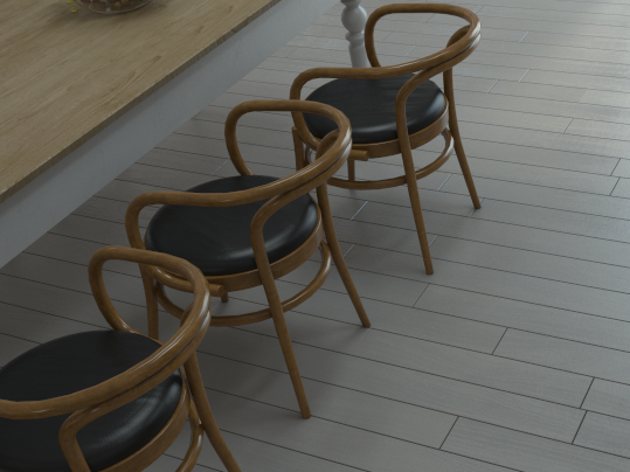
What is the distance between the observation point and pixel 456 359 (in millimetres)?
2899

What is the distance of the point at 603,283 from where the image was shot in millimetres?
3092

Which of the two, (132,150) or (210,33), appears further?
(210,33)

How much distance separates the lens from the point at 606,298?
3.03 meters

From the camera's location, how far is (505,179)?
12.1 feet

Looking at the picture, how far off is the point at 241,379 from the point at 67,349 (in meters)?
0.70

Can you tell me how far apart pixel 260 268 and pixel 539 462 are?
33.2 inches

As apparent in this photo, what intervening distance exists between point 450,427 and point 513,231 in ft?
3.06

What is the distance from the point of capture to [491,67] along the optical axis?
4492 millimetres

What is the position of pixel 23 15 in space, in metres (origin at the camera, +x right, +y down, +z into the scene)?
(-0.93, -0.70, 3.40)

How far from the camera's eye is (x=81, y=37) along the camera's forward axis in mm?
3164

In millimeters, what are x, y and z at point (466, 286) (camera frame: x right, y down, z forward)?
(470, 157, 3179)

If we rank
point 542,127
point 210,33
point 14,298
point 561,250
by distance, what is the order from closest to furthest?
point 210,33 < point 561,250 < point 14,298 < point 542,127

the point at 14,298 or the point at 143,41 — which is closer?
the point at 143,41

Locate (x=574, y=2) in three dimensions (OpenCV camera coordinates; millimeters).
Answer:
(1258, -1131, 4978)

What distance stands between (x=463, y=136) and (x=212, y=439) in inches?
79.2

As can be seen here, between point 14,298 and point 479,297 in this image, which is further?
point 14,298

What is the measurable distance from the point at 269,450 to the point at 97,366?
1.97ft

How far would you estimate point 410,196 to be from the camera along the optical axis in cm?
316

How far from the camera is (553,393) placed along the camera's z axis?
8.93 feet

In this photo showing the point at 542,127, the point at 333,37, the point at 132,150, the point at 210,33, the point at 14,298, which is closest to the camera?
the point at 132,150

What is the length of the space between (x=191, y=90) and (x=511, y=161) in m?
1.33

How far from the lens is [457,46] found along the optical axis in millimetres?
2922
